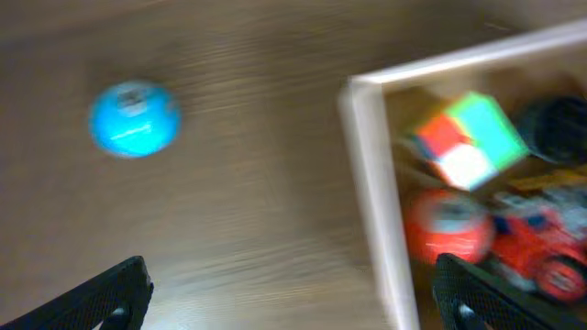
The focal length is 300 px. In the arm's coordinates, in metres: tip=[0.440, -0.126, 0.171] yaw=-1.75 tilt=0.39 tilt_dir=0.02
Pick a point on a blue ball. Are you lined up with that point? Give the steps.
Blue ball: pixel (135, 111)
Going straight down, the gripper lands at: (310, 187)
Offset right in the image ≈ -0.132 m
Offset up in the image ≈ 0.063 m
Image right, in the arm's axes = (cos(yaw), sin(yaw)) = (cos(-1.75), sin(-1.75)) = (-0.178, -0.984)
Image up, in the arm's axes = (-sin(yaw), cos(yaw)) = (0.984, -0.178)
Move = offset right · image right + offset up · image up = -0.132 · (-0.178, -0.984) + 0.063 · (0.984, -0.178) = (0.085, 0.119) m
Target = tip + move = (0.440, -0.126) + (0.085, 0.119) = (0.525, -0.007) m
Distance to move = √(0.085² + 0.119²) = 0.146 m
Lined up (within 0.02 m)? 0.146 ≥ 0.02, so no
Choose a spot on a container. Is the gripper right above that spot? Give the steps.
Container: pixel (526, 67)
Going straight down, the gripper lands at: (310, 187)
Offset right in the image ≈ 0.180 m
Offset up in the image ≈ 0.105 m
Image right, in the arm's axes = (cos(yaw), sin(yaw)) = (cos(-1.75), sin(-1.75)) = (-0.178, -0.984)
Image up, in the arm's axes = (-sin(yaw), cos(yaw)) = (0.984, -0.178)
Move = offset right · image right + offset up · image up = 0.180 · (-0.178, -0.984) + 0.105 · (0.984, -0.178) = (0.071, -0.196) m
Target = tip + move = (0.440, -0.126) + (0.071, -0.196) = (0.511, -0.322) m
Distance to move = √(0.071² + (-0.196)²) = 0.208 m
Lined up (within 0.02 m)? 0.208 ≥ 0.02, so no
